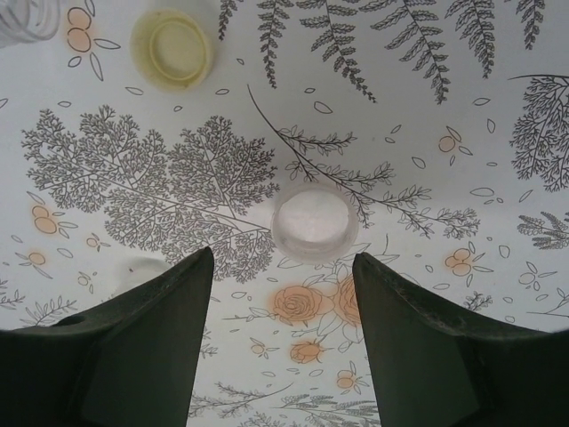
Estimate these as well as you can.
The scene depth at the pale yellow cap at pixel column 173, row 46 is 14.2 cm.
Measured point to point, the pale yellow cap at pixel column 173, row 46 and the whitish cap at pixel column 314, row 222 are 10.1 cm apart.
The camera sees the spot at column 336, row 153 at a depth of 16.1 cm.
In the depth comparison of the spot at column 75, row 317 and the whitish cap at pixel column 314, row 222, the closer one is the spot at column 75, row 317.
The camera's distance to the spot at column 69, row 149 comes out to 16.3 cm.
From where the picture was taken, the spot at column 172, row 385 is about 9.7 cm away.
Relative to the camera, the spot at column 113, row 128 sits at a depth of 15.9 cm.
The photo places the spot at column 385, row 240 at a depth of 18.1 cm.
